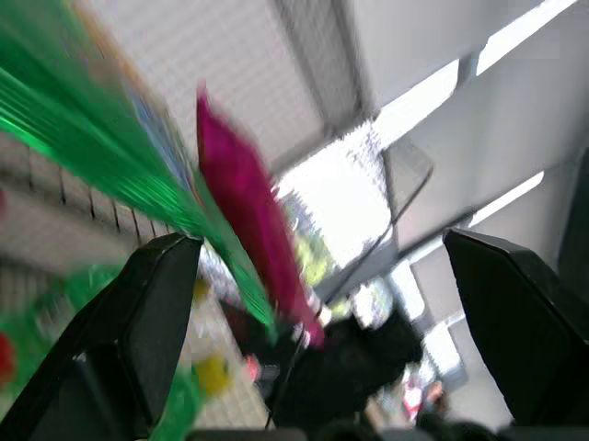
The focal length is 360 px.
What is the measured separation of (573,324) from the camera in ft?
0.201

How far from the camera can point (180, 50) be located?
54.8 centimetres

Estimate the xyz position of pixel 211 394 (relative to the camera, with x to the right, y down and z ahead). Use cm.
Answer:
(-5.8, 12.1, 25.2)

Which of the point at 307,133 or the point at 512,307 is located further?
the point at 307,133

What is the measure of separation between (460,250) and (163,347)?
0.254ft

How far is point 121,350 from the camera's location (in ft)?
0.195

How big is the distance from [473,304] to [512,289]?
1.8 centimetres

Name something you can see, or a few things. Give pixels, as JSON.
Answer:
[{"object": "bag", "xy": [83, 128]}]

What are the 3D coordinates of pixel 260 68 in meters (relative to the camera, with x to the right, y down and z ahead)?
(-0.057, -0.266, 0.625)

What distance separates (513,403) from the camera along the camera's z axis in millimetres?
75

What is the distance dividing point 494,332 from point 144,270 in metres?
0.078

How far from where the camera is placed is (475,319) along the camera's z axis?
91 mm

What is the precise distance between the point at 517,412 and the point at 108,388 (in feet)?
0.261

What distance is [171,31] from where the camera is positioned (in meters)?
0.525

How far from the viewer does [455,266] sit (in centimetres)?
10.1

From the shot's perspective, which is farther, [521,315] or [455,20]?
[455,20]

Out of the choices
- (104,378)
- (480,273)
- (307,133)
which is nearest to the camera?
(104,378)

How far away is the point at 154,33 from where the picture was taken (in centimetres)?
51.4
